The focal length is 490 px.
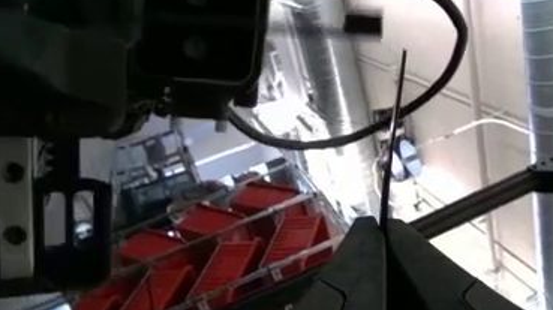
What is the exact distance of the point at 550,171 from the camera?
0.788m

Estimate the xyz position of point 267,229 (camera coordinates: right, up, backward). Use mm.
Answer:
(-38, -379, -2481)

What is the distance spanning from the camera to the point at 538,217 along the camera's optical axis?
7.232 ft

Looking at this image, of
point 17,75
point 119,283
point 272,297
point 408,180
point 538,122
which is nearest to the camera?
point 17,75

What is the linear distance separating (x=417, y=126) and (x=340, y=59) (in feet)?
3.506

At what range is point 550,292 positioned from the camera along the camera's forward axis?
91.41 inches

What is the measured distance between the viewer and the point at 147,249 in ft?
8.678

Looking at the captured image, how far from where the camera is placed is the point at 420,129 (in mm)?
4028

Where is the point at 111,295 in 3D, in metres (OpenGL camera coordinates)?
(-0.743, -0.644, -2.316)

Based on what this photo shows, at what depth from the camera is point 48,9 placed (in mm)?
119

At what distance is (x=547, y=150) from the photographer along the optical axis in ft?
6.661

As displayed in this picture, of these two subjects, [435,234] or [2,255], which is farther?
[435,234]

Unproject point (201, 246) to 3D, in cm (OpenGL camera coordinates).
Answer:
(-36.7, -46.0, -250.8)

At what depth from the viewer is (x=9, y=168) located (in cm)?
15.7

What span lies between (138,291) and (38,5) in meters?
2.327

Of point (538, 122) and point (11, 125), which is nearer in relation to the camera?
point (11, 125)

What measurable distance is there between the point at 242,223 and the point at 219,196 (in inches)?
22.65

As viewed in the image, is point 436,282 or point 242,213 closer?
point 436,282

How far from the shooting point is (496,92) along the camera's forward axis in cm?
292.5

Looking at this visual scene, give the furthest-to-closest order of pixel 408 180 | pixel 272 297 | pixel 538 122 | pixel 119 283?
pixel 408 180, pixel 119 283, pixel 538 122, pixel 272 297

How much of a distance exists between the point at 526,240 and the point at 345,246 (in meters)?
3.308

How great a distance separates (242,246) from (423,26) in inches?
86.38

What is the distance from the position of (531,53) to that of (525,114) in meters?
0.978
